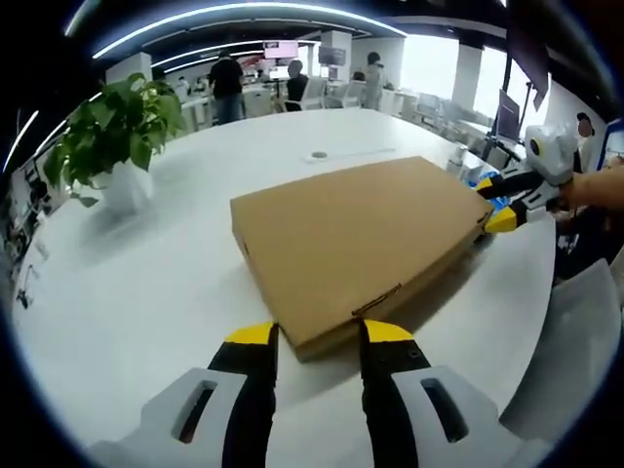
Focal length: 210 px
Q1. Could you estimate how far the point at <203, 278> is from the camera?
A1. Roughly 22.6 centimeters from the viewpoint.

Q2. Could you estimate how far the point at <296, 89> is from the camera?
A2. Roughly 213.6 centimeters from the viewpoint.

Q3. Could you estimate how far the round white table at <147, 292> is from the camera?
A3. Roughly 19.8 centimeters from the viewpoint.

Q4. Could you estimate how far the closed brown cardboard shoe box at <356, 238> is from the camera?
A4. Roughly 15.1 centimeters from the viewpoint.

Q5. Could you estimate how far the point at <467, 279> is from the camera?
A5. Roughly 23.0 centimeters from the viewpoint.

